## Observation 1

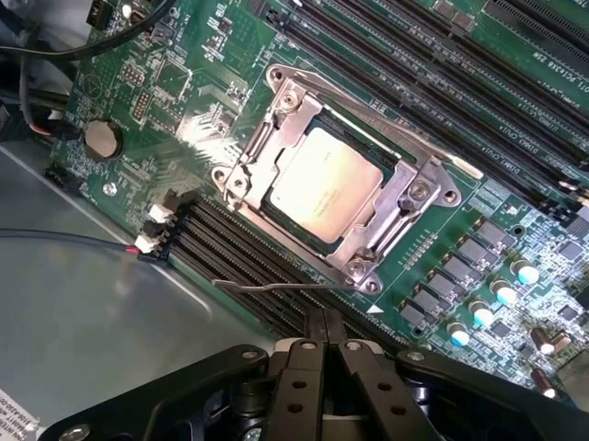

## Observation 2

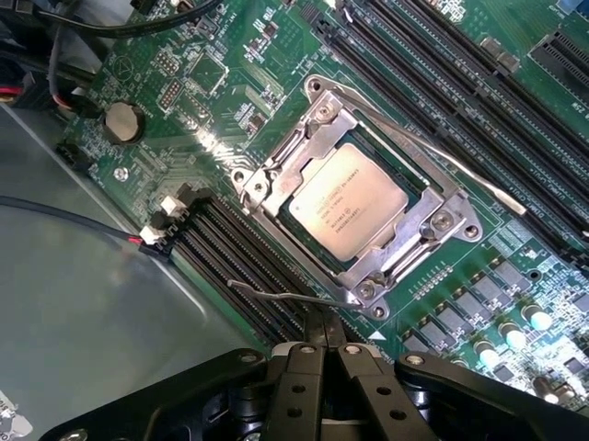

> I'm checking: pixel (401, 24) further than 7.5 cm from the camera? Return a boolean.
true
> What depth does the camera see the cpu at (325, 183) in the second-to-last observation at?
The cpu at (325, 183) in the second-to-last observation sits 16.3 cm from the camera.
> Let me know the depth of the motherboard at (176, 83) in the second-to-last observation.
Along the camera's viewing axis, the motherboard at (176, 83) in the second-to-last observation is 17.8 cm out.
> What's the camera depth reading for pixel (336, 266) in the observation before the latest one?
From where the picture was taken, pixel (336, 266) in the observation before the latest one is about 17.4 cm away.
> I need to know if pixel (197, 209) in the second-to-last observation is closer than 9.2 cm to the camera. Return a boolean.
false
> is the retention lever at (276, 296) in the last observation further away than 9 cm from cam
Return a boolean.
true
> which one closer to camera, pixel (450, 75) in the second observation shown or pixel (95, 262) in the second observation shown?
Checking pixel (450, 75) in the second observation shown against pixel (95, 262) in the second observation shown, the one with less depth is pixel (450, 75) in the second observation shown.
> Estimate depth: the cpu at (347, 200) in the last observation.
Along the camera's viewing axis, the cpu at (347, 200) in the last observation is 16.0 cm out.
